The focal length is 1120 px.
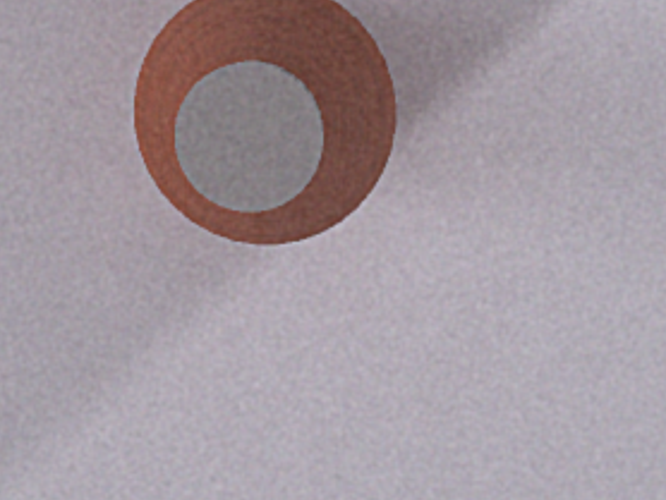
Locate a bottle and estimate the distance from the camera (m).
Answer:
[264,111], 0.226 m

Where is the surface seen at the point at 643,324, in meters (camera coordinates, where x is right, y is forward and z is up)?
(0.126, 0.453, -0.030)

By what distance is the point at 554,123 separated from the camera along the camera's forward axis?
437 mm

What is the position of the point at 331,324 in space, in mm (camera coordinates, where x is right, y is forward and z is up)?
(0, 452, -30)

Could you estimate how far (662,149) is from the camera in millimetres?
440

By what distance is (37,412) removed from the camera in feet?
1.503

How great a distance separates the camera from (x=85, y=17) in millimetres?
429

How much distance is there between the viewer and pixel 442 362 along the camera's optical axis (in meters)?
0.455

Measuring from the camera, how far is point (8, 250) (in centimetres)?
44.5

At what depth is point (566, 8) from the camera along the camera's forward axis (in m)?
0.429

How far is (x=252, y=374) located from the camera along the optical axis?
1.495ft
